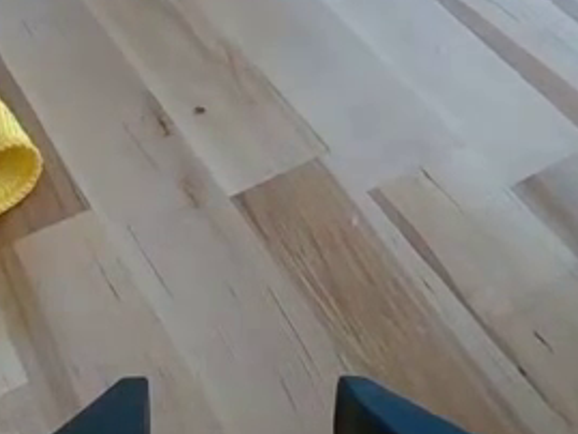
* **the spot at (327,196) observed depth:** 25.3 centimetres
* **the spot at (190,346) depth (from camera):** 21.1 centimetres
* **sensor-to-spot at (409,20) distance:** 31.7 centimetres
